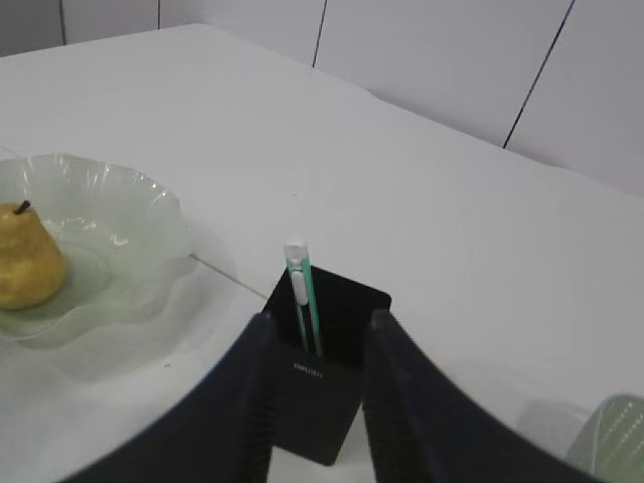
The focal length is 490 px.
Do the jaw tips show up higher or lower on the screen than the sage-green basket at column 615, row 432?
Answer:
higher
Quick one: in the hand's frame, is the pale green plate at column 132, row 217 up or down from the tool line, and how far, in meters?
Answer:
down by 0.115 m
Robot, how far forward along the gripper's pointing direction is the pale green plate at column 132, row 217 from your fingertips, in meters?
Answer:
roughly 0.329 m
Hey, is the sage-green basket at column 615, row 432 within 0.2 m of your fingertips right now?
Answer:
no
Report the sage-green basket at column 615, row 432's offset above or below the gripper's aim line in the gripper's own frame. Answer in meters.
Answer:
down by 0.192 m
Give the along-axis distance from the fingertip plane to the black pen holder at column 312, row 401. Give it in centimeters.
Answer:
roughly 13.0 cm
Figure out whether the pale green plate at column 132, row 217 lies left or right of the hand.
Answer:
left
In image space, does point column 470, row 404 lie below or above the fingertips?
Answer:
below
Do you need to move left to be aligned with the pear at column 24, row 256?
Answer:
yes
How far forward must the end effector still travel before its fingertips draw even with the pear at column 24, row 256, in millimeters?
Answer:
roughly 220 mm
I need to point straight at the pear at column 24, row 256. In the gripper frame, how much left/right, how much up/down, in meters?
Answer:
left by 0.207 m; down by 0.096 m
